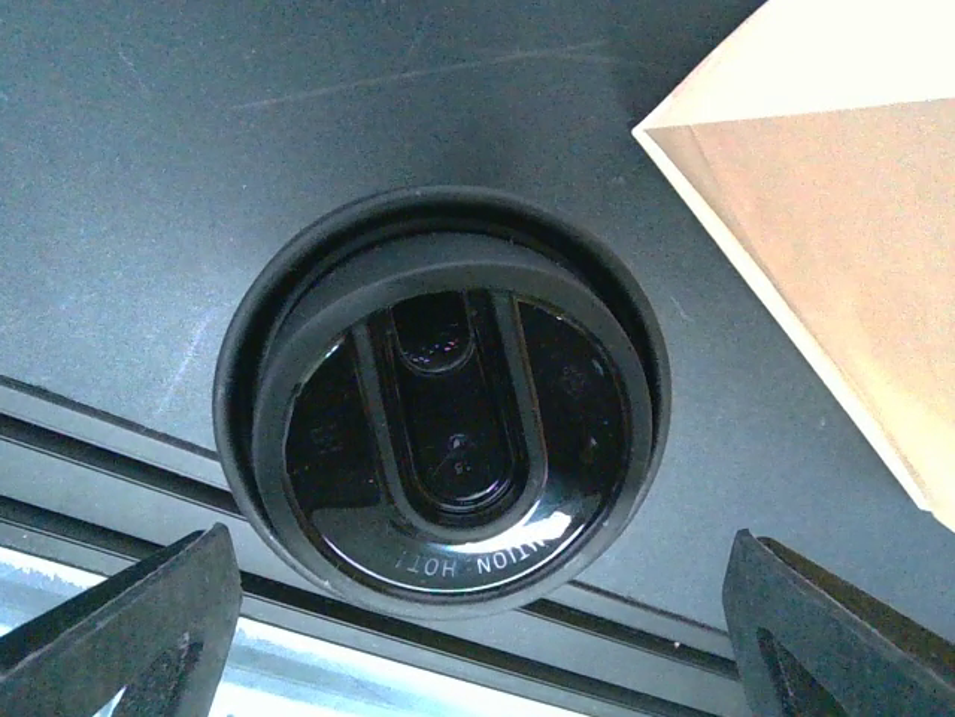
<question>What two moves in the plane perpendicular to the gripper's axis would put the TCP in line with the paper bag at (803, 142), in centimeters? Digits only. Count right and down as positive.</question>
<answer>6.2, -6.1</answer>
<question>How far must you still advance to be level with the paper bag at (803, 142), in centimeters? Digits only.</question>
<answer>4.9</answer>
